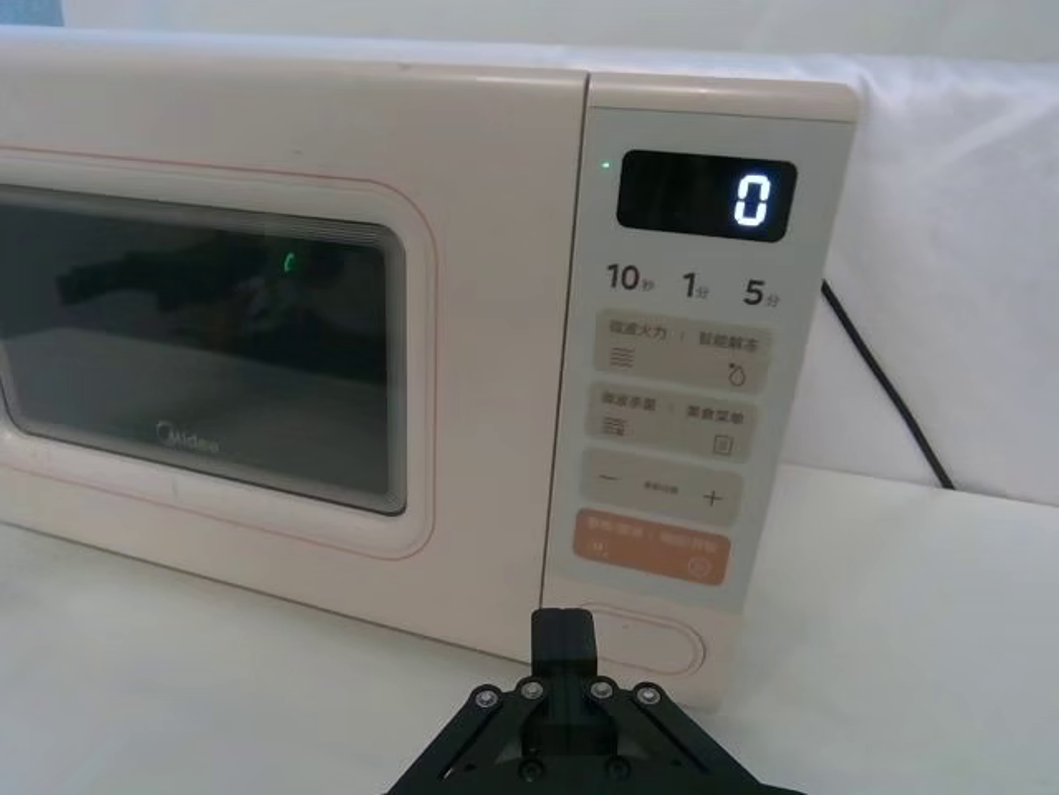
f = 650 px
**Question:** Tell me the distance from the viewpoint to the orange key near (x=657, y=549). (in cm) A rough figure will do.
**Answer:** Roughly 25 cm from the viewpoint.

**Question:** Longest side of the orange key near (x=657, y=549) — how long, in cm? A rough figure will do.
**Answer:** It's 6 cm long.

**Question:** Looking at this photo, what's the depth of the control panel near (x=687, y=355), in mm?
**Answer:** Close to 220 mm.

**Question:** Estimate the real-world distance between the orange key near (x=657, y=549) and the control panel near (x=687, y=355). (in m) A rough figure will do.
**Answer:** ~0.08 m

